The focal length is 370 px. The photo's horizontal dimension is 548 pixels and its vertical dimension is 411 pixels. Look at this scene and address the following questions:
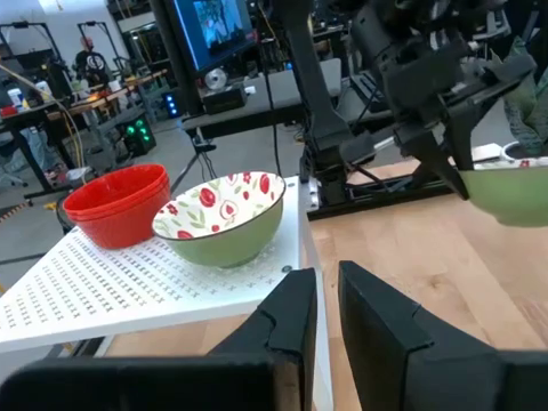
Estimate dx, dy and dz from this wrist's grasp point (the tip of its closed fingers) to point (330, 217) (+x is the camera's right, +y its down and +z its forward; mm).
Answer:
(91, 2, 574)

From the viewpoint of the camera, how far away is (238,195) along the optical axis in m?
0.39

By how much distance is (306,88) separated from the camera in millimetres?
611

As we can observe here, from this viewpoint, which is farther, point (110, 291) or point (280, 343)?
point (110, 291)

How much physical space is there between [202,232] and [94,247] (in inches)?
6.51

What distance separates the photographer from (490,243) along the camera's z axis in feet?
1.66

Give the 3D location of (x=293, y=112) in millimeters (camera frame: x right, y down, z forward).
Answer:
(56, -253, 1007)

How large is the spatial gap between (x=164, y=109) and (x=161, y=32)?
5204 millimetres

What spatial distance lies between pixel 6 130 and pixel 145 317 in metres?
4.29

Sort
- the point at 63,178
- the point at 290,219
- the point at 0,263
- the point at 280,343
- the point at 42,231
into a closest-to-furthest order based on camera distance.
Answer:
the point at 280,343 < the point at 290,219 < the point at 0,263 < the point at 42,231 < the point at 63,178

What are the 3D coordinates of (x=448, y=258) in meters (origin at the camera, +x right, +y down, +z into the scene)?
(0.241, 0.073, 0.499)

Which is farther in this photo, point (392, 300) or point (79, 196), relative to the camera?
point (79, 196)

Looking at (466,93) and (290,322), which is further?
(466,93)

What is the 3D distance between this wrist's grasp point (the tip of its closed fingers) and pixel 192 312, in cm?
21.3

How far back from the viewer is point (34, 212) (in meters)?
3.87

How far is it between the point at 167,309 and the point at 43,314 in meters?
0.13

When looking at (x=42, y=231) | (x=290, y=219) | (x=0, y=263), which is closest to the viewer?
(x=290, y=219)

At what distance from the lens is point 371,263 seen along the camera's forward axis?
0.53m

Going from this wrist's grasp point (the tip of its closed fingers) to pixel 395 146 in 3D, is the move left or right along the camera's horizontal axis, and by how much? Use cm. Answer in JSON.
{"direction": "right", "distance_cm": 10.5}

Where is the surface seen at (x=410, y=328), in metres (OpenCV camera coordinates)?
(0.024, 0.022, 0.065)

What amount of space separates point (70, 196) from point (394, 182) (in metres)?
0.53

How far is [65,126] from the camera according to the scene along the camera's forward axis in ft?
13.76

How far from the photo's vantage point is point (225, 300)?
0.29 meters

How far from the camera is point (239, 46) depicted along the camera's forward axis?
4.349 ft

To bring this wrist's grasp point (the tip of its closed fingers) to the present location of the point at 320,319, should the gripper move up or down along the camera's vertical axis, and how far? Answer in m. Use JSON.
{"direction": "down", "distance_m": 0.118}

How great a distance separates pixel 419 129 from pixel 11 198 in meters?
5.38

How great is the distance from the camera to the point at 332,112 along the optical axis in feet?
2.04
